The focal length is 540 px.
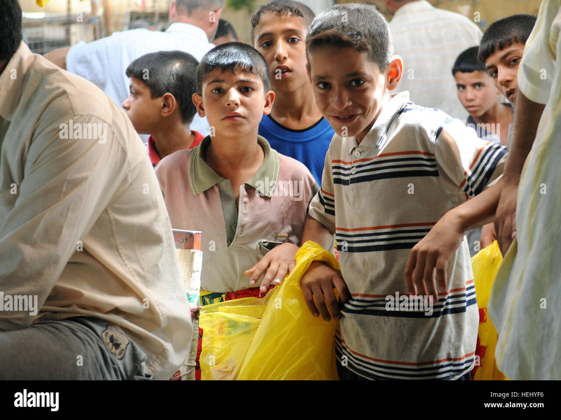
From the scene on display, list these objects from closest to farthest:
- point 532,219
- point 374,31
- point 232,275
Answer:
point 532,219
point 374,31
point 232,275

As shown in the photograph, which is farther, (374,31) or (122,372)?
(374,31)

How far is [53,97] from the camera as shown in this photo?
3.13ft

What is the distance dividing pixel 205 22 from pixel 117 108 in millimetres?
932

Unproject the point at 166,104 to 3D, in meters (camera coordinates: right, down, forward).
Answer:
(-0.33, -0.31, 1.57)

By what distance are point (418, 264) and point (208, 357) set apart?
0.60 metres

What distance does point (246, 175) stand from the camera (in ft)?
4.75

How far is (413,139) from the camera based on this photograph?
1122 mm

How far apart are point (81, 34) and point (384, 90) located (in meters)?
0.96

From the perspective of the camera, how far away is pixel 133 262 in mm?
1015

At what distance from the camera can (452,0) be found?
173 centimetres

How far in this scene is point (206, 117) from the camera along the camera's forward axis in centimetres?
154

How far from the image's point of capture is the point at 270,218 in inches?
55.9

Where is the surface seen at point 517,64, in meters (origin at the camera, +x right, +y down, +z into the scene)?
(0.70, -0.43, 1.59)

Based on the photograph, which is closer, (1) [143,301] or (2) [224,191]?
(1) [143,301]

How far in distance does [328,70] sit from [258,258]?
518mm

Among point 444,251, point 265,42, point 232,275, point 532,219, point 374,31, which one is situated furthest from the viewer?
point 265,42

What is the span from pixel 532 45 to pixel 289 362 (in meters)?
0.81

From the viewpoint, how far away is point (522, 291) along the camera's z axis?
0.82m

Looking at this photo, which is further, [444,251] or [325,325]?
[325,325]

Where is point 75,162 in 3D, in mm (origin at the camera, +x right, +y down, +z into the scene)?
(-351, -81, 926)

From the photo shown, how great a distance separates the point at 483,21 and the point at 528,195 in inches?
41.4

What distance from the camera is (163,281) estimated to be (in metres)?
1.06
